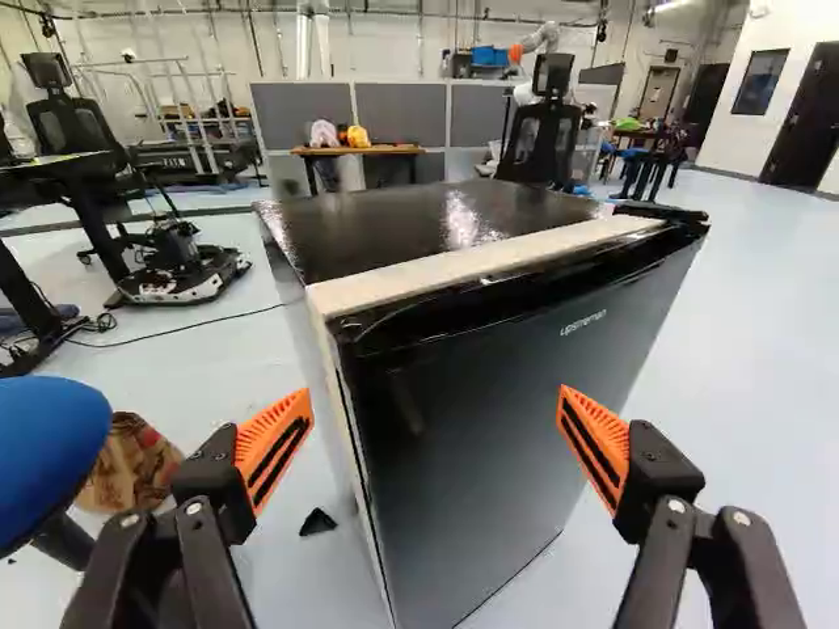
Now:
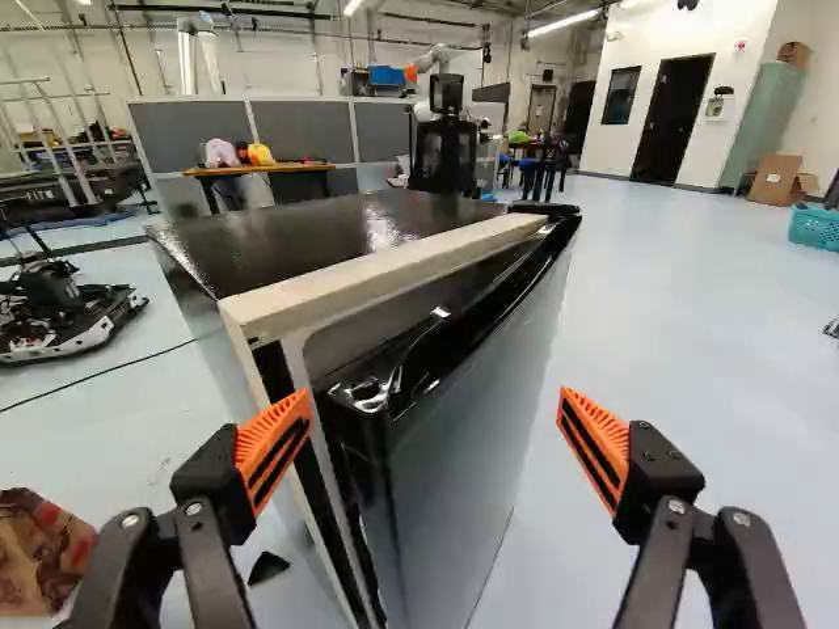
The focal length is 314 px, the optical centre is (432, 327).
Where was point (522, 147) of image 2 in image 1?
[630, 135]
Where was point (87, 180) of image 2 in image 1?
[212, 151]
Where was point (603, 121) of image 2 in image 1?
[734, 110]
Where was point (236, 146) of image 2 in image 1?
[338, 127]
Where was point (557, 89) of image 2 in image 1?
[681, 72]
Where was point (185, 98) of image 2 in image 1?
[298, 80]
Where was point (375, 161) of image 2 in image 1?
[465, 146]
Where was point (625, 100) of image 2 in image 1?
[765, 87]
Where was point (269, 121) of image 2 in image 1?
[369, 103]
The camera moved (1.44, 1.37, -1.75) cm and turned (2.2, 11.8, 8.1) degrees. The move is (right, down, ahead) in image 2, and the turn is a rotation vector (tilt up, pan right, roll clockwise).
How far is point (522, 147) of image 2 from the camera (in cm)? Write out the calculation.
Same point in image 1: (630, 135)
Lens distortion: small
Corrected for the turn = (630, 135) rotated by (-2.2, -11.8, -8.1) degrees = (522, 149)
Disparity in y = 149 - 147 = 2 px, too small to triangulate
Estimated depth ≈ 545.8 cm
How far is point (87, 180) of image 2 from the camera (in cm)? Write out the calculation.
Same point in image 1: (212, 151)
Lens distortion: too large to triangulate
Estimated depth ≈ 356.7 cm
